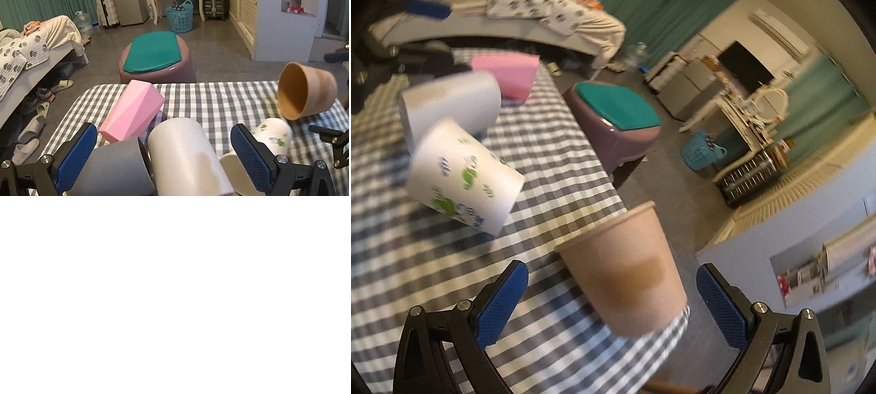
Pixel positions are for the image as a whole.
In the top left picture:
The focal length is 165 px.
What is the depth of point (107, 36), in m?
2.329
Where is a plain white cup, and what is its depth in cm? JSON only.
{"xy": [187, 164], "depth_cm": 12.8}
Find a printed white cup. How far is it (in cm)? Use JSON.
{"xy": [273, 135], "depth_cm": 13.8}
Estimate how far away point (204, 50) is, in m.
1.508
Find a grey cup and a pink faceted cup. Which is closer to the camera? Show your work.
Grey cup: pixel (113, 172), depth: about 13.2 cm
Pink faceted cup: pixel (133, 110), depth: about 21.8 cm
Comparison: 13.2 < 21.8
Answer: grey cup
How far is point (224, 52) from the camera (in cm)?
142.7
